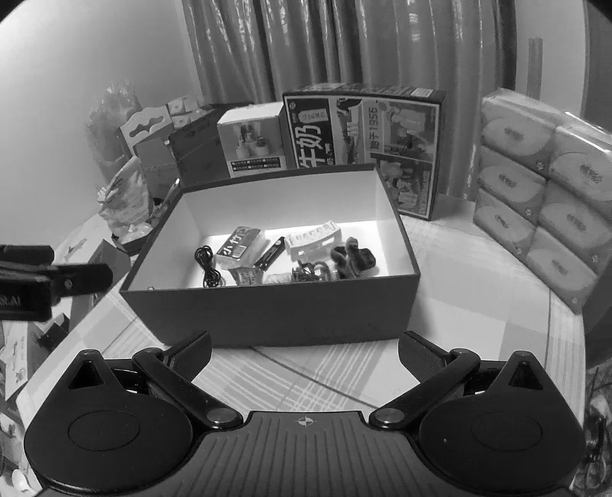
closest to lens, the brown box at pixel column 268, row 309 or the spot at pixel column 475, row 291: The brown box at pixel column 268, row 309.
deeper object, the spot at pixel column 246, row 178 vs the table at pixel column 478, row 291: The spot at pixel column 246, row 178.
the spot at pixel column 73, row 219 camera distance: 126 cm.
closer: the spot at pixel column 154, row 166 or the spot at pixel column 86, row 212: The spot at pixel column 154, row 166.
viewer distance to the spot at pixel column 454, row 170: 121 cm.
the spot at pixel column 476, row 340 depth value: 31 cm.
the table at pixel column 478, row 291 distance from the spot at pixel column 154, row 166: 129 cm.
